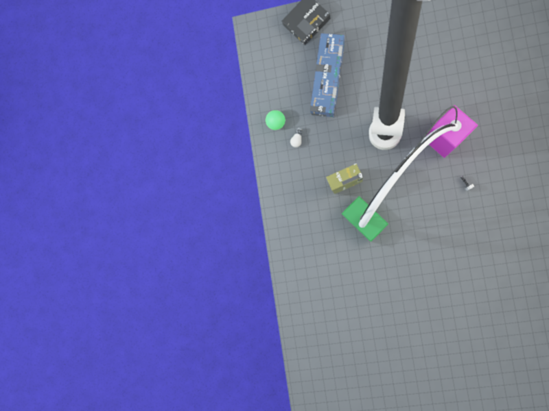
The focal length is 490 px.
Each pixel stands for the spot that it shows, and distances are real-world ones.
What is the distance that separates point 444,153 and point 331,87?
0.275 m

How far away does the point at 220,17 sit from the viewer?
215.4 centimetres

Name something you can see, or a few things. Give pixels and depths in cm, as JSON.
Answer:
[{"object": "bulb", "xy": [296, 138], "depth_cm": 107.9}, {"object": "ball", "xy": [275, 120], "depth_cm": 107.0}, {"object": "box", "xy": [344, 179], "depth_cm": 98.8}]

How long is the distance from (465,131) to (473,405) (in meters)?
0.561

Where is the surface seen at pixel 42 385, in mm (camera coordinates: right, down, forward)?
(-1048, 813, 2202)

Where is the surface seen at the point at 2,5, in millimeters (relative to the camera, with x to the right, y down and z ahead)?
(-1313, -969, 2356)

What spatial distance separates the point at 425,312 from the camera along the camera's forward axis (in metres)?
1.032

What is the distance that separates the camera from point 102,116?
7.306ft

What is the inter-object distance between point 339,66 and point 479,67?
297 mm

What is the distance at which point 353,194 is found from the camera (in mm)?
1073

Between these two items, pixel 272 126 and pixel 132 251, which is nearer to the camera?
pixel 272 126

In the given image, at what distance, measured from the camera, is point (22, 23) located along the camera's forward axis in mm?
2329

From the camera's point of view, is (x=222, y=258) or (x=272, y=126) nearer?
(x=272, y=126)

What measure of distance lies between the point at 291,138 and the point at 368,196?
212 millimetres

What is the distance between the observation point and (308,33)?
3.561 feet

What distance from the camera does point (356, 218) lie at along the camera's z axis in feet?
3.396

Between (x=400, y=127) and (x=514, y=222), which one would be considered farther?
(x=514, y=222)

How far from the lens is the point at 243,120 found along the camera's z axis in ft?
6.912
